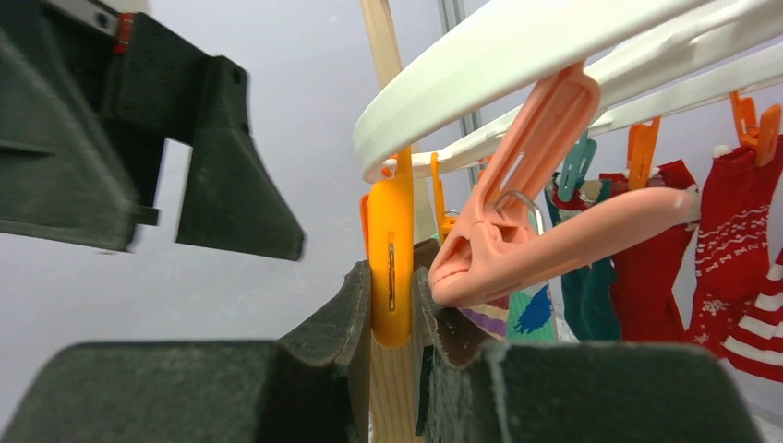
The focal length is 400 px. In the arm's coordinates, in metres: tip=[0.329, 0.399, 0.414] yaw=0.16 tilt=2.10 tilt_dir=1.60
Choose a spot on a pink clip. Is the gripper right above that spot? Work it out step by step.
Pink clip: at (574, 239)
Where the gripper would land: (393, 275)
Gap right in the picture: about 0.041 m
Gap up in the picture: about -0.071 m, ignoring height (the point only appears above the landing spot because of the viewpoint)
Picture right, in the arm's axes = (cos(yaw), sin(yaw)) = (cos(0.16), sin(0.16)) = (0.987, 0.159)
Picture up, in the arm's axes = (-sin(yaw), cos(yaw)) = (-0.159, 0.987)
Move = gap right * picture right + gap up * picture up = 0.041 * (0.987, 0.159) + (-0.071) * (-0.159, 0.987) = (0.052, -0.064) m
Goal = tip + move = (0.329, 0.399) + (0.052, -0.064) = (0.381, 0.335) m
Distance to move = sqrt(0.052^2 + (-0.064)^2) = 0.082 m
Lined up (within 0.02 m)? 0.082 >= 0.02, so no
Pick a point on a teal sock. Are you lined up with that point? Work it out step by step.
Teal sock: at (592, 305)
Where the gripper would land: (393, 275)
Gap right in the picture: about 0.137 m
Gap up in the picture: about 0.161 m, ignoring height (the point only appears below the landing spot because of the viewpoint)
Picture right, in the arm's axes = (cos(yaw), sin(yaw)) = (cos(0.16), sin(0.16)) = (0.987, 0.159)
Picture up, in the arm's axes = (-sin(yaw), cos(yaw)) = (-0.159, 0.987)
Move = gap right * picture right + gap up * picture up = 0.137 * (0.987, 0.159) + 0.161 * (-0.159, 0.987) = (0.110, 0.181) m
Goal = tip + move = (0.329, 0.399) + (0.110, 0.181) = (0.439, 0.580) m
Distance to move = sqrt(0.110^2 + 0.181^2) = 0.212 m
Lined up (within 0.02 m)? 0.212 >= 0.02, so no
